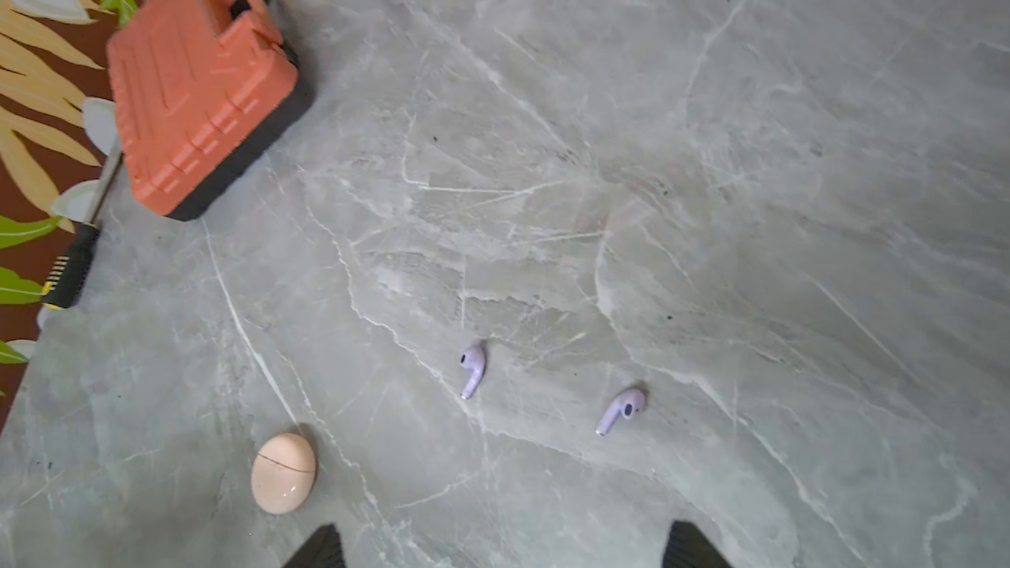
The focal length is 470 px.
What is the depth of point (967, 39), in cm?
24.9
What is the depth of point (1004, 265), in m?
0.22
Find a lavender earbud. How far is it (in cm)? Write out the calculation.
Location: (630, 400)
Opposite edges: (598, 426), (643, 392)
Apparent span = sqrt((643 - 598)**2 + (426 - 392)**2) = 56 px
Real span ~ 3.2 cm
Depth = focal length * real span / apparent span = 470 * 3.2 / 56 = 26.9 cm
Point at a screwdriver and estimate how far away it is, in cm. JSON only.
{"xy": [69, 273], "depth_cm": 52.0}
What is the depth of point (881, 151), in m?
0.25
